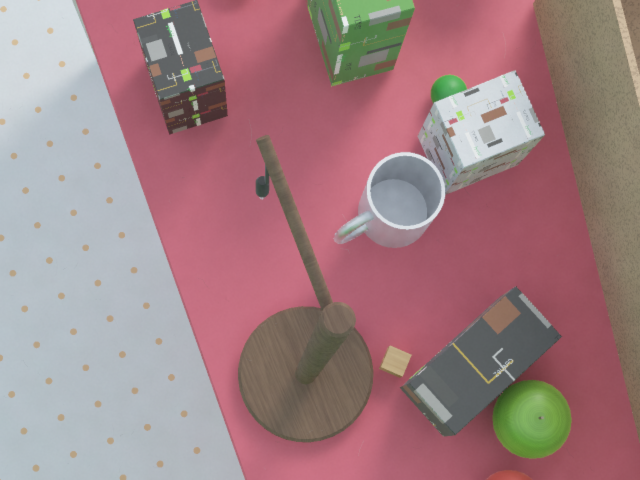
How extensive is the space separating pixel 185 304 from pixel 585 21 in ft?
1.486

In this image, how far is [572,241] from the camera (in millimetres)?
1223

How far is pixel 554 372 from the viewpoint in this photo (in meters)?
1.200

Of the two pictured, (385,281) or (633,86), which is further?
(385,281)

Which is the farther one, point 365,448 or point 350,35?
point 365,448

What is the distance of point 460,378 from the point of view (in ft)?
3.670

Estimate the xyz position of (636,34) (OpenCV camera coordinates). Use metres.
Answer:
(0.319, -0.207, 1.259)

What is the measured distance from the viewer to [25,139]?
6.222 feet

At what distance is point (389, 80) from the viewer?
1.241 m

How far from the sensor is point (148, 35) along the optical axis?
111.0 centimetres

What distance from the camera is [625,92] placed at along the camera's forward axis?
3.430 ft

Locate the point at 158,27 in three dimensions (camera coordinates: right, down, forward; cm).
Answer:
(-14.4, -18.9, 111.1)

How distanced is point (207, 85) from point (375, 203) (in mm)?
214

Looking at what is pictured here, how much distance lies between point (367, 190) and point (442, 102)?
0.103 metres

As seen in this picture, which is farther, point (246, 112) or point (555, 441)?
point (246, 112)

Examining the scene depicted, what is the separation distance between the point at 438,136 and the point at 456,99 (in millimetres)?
47

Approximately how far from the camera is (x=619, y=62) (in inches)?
41.17
